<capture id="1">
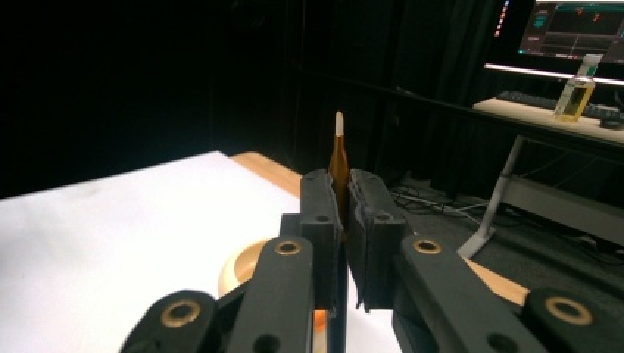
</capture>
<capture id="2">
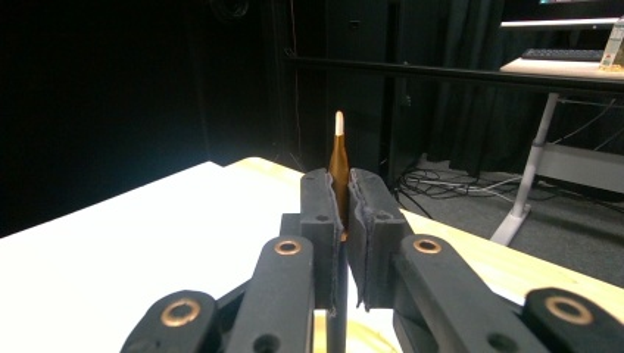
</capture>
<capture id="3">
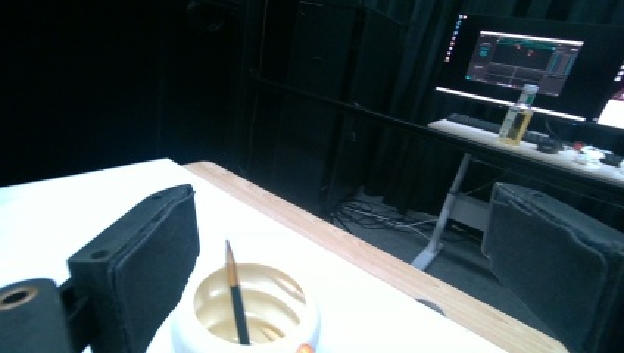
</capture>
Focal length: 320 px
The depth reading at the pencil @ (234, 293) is 230 millimeters.
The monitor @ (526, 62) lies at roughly 1307 millimeters from the camera.
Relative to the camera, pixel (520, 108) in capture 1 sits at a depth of 1182 millimeters.
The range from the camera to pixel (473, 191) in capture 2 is 1799 millimeters.
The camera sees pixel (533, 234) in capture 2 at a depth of 1444 millimeters.
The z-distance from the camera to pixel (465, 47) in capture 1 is 1823 millimeters.
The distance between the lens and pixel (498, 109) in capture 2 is 1761 millimeters.
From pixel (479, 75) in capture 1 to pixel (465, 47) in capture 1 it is 179 millimeters.
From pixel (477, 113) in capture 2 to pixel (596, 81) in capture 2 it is 1106 millimeters.
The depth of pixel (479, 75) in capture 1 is 1808 millimeters.
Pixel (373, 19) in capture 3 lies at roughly 1473 millimeters from the camera.
